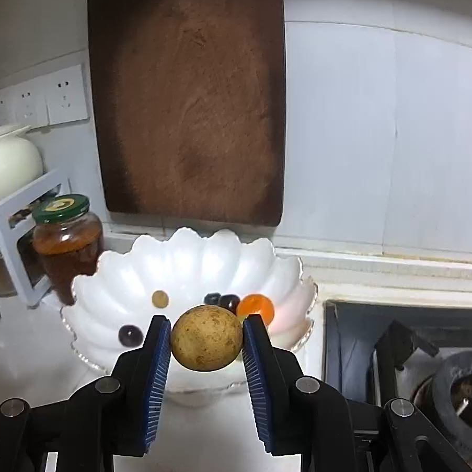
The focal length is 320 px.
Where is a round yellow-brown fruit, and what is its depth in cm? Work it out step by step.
Pixel: (205, 338)
Endpoints: (206, 304), (206, 371)
Apparent span = 371 - 304 = 67 px
Actual span ≈ 2.5 cm
Depth = focal length · actual span / apparent span = 320 · 2.5 / 67 = 11.9 cm
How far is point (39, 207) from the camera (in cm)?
39.9
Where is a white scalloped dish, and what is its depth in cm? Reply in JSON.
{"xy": [191, 265], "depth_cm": 46.4}
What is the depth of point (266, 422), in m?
0.071
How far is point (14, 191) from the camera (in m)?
0.421
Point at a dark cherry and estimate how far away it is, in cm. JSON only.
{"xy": [129, 336], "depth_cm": 34.4}
